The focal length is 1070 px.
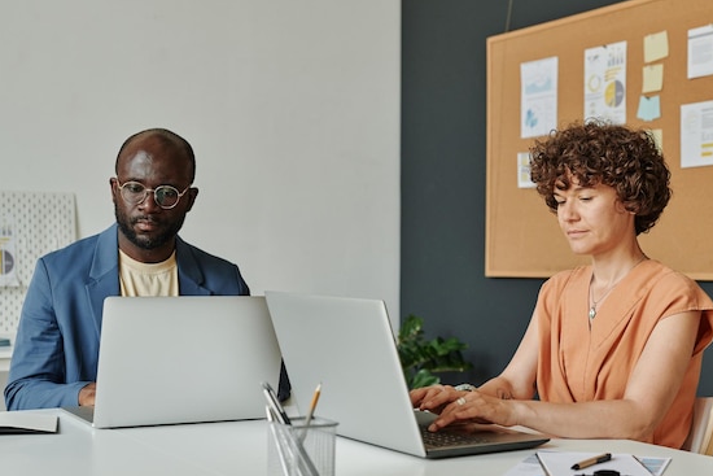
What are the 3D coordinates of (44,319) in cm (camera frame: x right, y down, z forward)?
(-74, 19, 253)

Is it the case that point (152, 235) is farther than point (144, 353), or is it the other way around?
point (152, 235)

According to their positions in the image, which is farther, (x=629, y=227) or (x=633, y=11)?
(x=633, y=11)

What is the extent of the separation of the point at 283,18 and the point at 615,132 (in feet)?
9.03

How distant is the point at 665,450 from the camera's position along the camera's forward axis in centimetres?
182

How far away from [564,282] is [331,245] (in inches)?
102

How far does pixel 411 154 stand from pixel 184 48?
121 centimetres

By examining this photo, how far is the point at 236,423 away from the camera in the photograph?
2113 mm

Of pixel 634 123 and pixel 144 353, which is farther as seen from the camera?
pixel 634 123

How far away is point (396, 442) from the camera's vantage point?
174cm

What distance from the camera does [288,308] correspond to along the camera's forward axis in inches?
77.0

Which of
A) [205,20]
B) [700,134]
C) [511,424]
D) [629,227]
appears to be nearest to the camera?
[511,424]

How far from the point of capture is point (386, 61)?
5223mm

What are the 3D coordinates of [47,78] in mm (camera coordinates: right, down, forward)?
(-1248, -644, 4319)

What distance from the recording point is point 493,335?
463cm

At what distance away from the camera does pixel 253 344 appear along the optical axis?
2.14 m

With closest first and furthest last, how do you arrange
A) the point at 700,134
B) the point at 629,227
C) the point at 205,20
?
the point at 629,227 < the point at 700,134 < the point at 205,20

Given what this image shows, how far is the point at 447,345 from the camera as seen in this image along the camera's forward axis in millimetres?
4653

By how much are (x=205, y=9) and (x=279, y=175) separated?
81 cm

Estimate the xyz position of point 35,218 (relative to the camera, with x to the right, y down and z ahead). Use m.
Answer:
(-1.27, -0.08, 4.22)

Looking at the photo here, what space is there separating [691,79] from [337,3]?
6.32ft

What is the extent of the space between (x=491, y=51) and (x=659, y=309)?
2589 mm

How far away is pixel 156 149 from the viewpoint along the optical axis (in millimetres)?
2560
